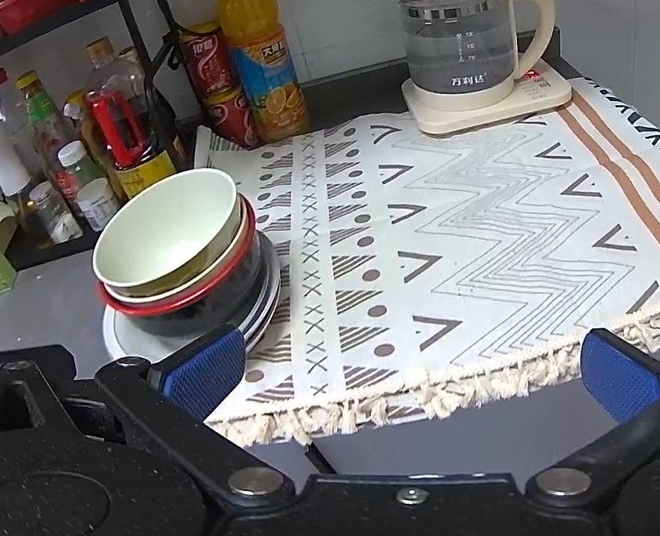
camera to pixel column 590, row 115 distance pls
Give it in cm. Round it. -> 60 cm.
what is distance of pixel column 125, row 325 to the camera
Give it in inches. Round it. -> The depth is 19 in.
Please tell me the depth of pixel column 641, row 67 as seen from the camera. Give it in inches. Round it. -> Close to 31 in.
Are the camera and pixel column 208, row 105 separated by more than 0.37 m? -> yes
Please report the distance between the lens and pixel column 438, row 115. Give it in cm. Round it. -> About 65 cm.
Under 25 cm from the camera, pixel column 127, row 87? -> no
